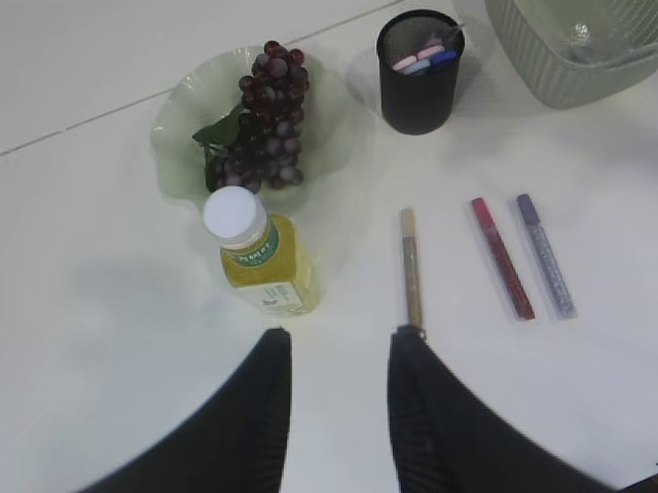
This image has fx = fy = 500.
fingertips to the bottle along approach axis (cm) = 24.2
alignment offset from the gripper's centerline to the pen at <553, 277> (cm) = 20.7 to the right, then 14.2 down
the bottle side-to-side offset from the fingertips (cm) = 5.2 to the left
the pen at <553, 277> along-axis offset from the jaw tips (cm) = 33.2
